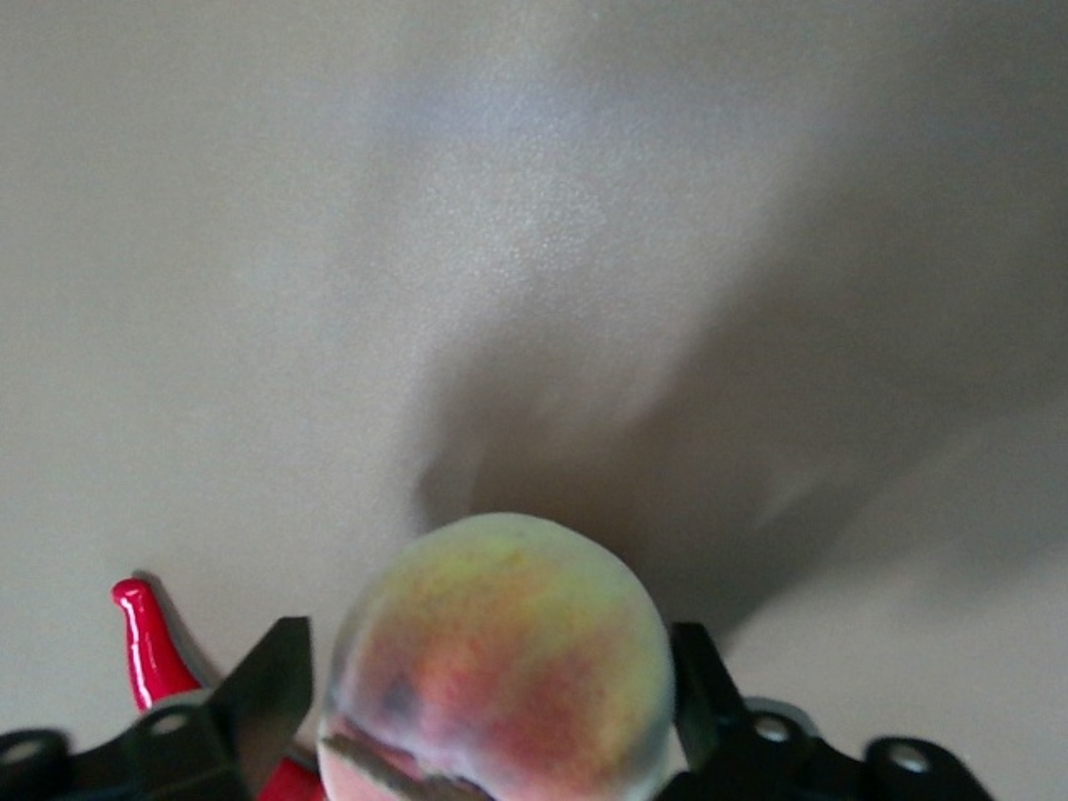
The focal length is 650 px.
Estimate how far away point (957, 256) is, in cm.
12.0
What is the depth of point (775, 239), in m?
0.128
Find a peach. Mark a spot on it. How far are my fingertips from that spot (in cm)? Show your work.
Where the fingertips would meet: at (495, 638), depth ~ 16.4 cm
Peach: at (503, 663), depth ~ 11.7 cm
Forward = object depth - fingertip depth = 11.7 - 16.4 = -4.7 cm
Right of the fingertips ~ 0.4 cm
Down from the fingertips ~ -1.3 cm
Distance = sqrt(forward**2 + right**2 + down**2) = sqrt((-4.7)**2 + 0.4**2 + (-1.3)**2) = 4.9 cm
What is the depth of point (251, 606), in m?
0.214
